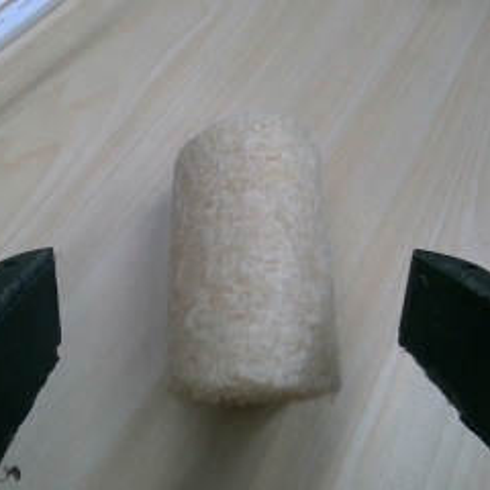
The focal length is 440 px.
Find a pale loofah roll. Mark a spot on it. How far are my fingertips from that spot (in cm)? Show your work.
Where the fingertips would meet: pixel (229, 274), depth ~ 11.4 cm
Pale loofah roll: pixel (250, 329), depth ~ 10.5 cm
Ahead = object depth - fingertip depth = 10.5 - 11.4 = -0.9 cm
Right of the fingertips ~ 0.4 cm
Down from the fingertips ~ 1.3 cm
Total distance = sqrt(ahead**2 + right**2 + down**2) = sqrt((-0.9)**2 + 0.4**2 + 1.3**2) = 1.6 cm
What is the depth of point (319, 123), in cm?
19.6
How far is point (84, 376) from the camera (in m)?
0.146
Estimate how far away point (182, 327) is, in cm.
11.5
